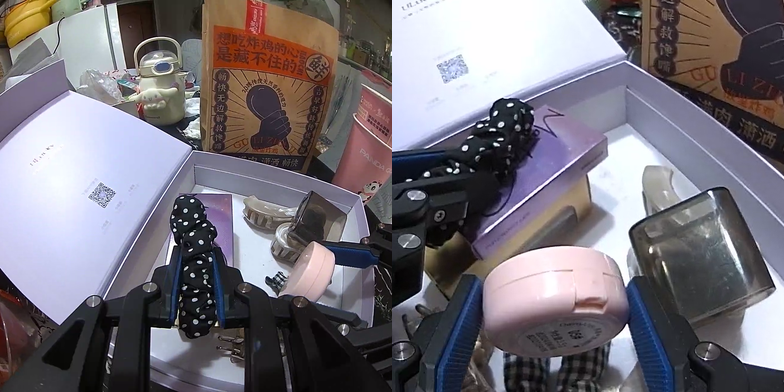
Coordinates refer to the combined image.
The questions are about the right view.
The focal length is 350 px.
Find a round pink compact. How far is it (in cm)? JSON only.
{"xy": [556, 303], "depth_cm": 9.3}
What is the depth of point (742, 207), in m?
0.174
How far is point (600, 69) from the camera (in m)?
0.222
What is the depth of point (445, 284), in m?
0.157
